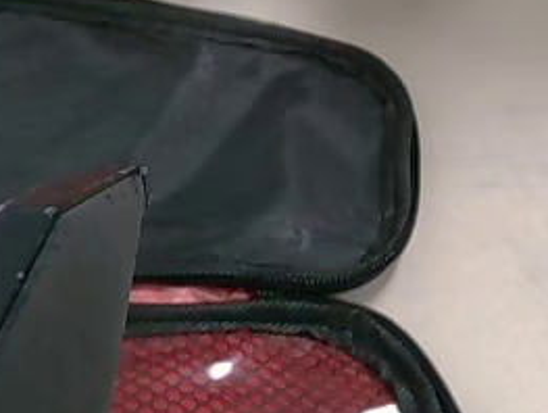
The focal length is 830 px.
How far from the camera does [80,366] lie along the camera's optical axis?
0.264 ft

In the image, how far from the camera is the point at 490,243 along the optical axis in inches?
10.00

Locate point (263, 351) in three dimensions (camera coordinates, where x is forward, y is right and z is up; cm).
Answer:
(21.9, -0.2, -3.7)

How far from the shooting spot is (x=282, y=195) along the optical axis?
27.2cm

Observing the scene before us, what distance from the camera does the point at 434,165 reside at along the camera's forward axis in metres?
0.28

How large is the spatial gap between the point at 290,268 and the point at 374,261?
0.02 meters

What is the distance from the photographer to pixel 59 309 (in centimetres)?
7.6

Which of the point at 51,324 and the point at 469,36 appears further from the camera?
the point at 469,36

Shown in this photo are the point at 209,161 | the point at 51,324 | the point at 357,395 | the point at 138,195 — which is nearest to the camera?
the point at 51,324

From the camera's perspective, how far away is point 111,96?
32.2cm

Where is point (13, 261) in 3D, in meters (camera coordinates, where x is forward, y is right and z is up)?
(0.073, -0.022, -0.005)

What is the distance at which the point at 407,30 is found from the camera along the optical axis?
33.4 centimetres

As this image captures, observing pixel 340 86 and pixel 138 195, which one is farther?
pixel 340 86

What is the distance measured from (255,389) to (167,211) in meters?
0.08

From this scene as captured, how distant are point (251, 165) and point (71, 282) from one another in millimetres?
206

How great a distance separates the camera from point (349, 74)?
0.999ft

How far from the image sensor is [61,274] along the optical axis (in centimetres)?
7.6

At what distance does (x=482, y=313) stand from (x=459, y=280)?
0.01m

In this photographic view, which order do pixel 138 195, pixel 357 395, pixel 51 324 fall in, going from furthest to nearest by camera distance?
pixel 357 395 > pixel 138 195 > pixel 51 324

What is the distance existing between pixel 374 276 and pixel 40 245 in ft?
0.57

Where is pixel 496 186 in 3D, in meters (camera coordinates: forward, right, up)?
(0.268, 0.074, 0.006)

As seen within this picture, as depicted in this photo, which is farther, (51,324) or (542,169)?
(542,169)

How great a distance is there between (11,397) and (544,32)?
0.29m
